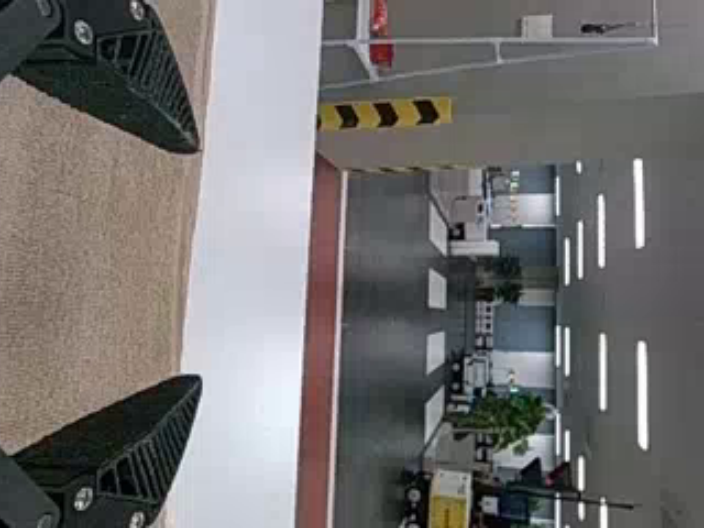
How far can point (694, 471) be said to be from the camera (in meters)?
4.049

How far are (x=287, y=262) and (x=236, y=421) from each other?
0.575 feet

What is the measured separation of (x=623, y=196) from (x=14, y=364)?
7864 millimetres

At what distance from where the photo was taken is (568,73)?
1937 mm

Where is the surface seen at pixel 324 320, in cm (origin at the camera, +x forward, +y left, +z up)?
(297.8, 16.4, -34.7)

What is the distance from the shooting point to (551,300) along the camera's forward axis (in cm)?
1169.6

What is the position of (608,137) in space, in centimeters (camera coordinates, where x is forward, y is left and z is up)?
(224.4, -125.7, 62.1)

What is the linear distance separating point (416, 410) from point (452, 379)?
364.3 cm

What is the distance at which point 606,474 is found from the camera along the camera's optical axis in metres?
7.563

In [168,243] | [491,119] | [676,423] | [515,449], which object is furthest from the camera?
[515,449]

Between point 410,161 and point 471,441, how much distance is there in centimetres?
724.2

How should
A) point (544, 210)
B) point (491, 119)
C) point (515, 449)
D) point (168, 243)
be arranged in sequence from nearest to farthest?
1. point (168, 243)
2. point (491, 119)
3. point (515, 449)
4. point (544, 210)

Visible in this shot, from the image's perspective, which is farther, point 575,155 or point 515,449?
point 515,449

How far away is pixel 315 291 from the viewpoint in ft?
9.241

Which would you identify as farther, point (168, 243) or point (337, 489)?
point (337, 489)

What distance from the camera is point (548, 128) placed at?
7.173 ft

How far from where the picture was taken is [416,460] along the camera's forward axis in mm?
5884

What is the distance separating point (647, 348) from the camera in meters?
5.454

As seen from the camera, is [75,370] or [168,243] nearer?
[75,370]

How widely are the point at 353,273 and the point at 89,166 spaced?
3224mm

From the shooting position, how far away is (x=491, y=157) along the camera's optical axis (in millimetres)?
2613

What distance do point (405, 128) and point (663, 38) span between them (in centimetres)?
113.2

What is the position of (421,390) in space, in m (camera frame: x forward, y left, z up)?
(6.211, -0.915, -1.657)
